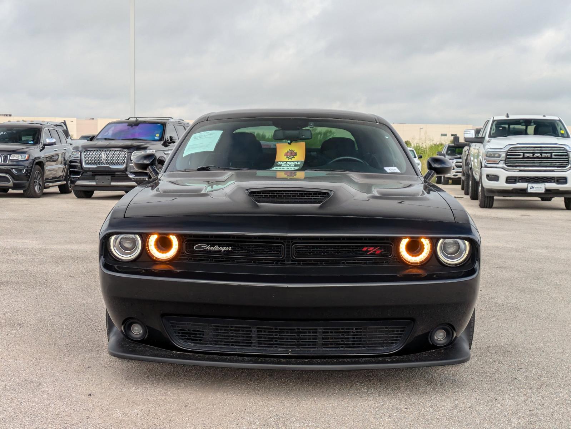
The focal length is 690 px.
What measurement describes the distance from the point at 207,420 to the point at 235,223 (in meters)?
0.90

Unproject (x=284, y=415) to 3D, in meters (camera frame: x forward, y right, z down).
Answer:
(3.19, -0.01, 0.93)

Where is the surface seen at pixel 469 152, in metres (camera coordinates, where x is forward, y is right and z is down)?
(18.70, 4.99, -1.69)

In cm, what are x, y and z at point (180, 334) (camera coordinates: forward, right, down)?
(338, -52, 59)

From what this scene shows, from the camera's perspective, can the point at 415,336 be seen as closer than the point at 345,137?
Yes

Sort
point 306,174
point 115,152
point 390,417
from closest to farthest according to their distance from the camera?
point 390,417, point 306,174, point 115,152

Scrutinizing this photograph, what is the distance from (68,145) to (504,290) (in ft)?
49.9

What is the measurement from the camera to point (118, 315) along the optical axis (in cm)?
340

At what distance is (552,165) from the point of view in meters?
14.9

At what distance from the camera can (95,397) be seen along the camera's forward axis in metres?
3.40

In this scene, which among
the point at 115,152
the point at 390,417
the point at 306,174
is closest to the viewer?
the point at 390,417

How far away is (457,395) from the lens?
3484 millimetres

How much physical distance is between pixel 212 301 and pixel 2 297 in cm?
313

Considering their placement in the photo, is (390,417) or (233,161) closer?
(390,417)

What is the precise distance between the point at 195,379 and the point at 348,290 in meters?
1.05

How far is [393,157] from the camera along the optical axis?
16.2 ft

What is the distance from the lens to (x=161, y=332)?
3369 millimetres

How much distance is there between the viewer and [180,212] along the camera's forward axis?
3.39 meters

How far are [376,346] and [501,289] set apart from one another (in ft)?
10.7

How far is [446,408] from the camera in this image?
3.31 meters

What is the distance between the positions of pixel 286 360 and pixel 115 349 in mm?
869

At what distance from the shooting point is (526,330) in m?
4.82
